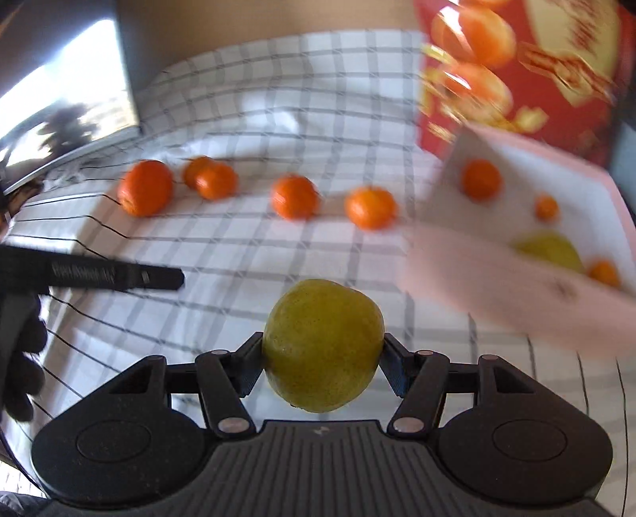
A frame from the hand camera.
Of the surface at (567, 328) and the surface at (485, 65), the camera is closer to the surface at (567, 328).
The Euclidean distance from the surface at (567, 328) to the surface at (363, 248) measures 18cm.
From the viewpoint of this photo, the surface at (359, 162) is 35cm away.
